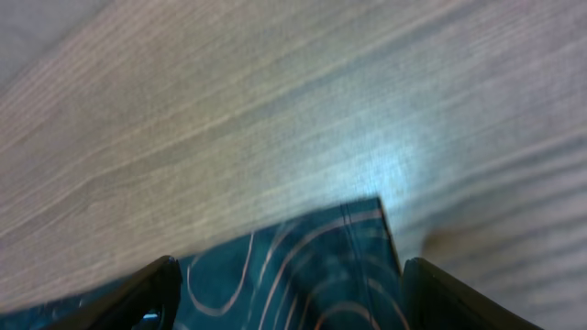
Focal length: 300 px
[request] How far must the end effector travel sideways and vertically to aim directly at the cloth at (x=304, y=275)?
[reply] right: 8mm, down: 55mm
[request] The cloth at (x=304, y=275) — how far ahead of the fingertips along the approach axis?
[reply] 54mm
